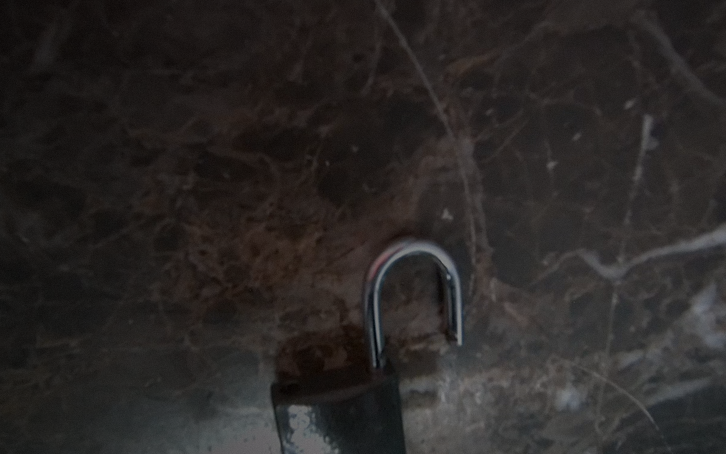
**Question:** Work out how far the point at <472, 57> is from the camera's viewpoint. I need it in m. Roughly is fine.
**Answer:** 0.10 meters.

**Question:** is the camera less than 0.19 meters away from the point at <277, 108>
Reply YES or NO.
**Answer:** YES.

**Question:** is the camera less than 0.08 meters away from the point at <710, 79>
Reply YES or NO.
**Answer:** NO.

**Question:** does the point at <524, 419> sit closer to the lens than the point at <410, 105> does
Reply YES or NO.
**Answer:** NO.

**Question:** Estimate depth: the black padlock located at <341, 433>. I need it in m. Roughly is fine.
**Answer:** 0.10 meters.

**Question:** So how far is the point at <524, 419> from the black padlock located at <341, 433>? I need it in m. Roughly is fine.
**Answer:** 0.06 meters.

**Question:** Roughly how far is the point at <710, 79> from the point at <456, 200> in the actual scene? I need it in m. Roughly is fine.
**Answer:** 0.07 meters.

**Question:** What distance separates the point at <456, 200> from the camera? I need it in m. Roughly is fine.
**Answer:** 0.10 meters.

